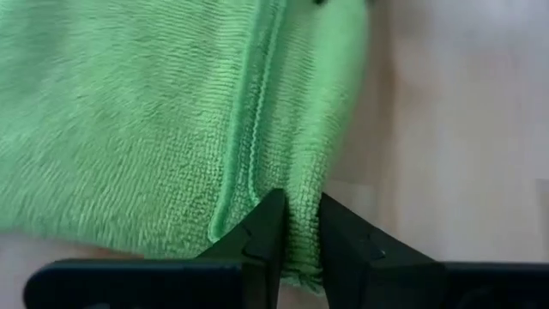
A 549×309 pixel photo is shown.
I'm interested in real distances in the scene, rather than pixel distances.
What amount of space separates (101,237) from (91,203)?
1.2 cm

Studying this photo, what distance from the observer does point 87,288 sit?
0.113ft

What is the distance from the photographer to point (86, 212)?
0.092 metres

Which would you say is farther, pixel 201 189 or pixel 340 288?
pixel 201 189

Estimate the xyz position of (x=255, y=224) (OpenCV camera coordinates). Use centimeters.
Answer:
(-0.6, 1.8, 7.6)

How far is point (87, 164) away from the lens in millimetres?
96

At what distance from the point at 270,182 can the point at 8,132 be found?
0.091 meters

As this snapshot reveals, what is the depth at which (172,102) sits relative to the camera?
10.8 centimetres

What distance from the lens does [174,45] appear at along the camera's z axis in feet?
0.368

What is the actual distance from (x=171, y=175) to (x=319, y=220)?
53 mm

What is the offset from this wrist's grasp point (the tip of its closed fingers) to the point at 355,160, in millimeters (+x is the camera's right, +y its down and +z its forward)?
(23, -18, 7)

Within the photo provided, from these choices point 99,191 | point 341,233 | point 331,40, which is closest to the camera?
point 341,233

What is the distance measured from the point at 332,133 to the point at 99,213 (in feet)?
0.281

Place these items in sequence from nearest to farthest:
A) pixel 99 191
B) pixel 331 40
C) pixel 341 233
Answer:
pixel 341 233, pixel 99 191, pixel 331 40

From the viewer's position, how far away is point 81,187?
0.094 metres

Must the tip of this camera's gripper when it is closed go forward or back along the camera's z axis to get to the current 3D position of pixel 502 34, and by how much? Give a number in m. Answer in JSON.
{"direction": "forward", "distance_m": 0.043}

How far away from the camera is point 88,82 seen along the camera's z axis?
104 millimetres

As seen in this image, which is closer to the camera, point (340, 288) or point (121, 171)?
point (340, 288)

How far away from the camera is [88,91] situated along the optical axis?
0.103 m

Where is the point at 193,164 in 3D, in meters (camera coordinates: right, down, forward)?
(-0.030, 0.003, 0.100)

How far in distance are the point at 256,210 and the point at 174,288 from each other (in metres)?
0.051

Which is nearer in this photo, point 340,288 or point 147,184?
point 340,288

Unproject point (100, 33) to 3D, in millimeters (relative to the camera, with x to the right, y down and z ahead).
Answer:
(-70, -49, 109)

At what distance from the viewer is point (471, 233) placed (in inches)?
4.72

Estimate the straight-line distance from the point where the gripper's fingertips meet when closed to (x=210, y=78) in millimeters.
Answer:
62

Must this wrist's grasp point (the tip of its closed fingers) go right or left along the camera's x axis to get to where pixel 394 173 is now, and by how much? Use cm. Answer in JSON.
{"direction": "right", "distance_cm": 4.0}

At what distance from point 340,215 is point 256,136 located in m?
0.042
